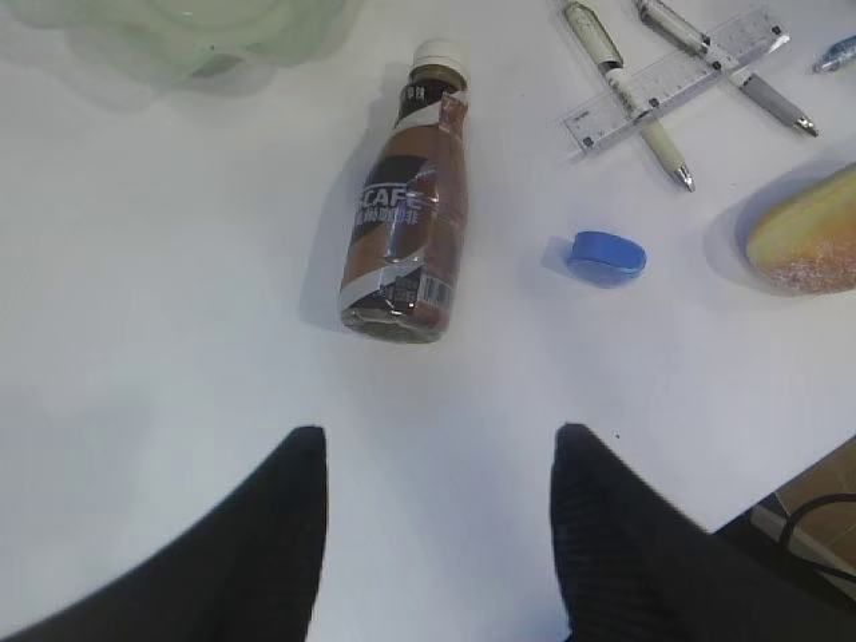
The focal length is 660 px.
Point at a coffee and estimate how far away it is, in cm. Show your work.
Location: (407, 213)
Edge pixels: (365, 180), (467, 201)
Apparent size = sqrt((467 - 365)^2 + (201 - 180)^2) = 104 px
Physical size: about 5.4 cm
Distance from the camera = focal length * physical size / apparent size = 660 * 5.4 / 104 = 34.3 cm
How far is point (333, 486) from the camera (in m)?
0.349
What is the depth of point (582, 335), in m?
0.380
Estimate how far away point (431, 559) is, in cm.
34.7
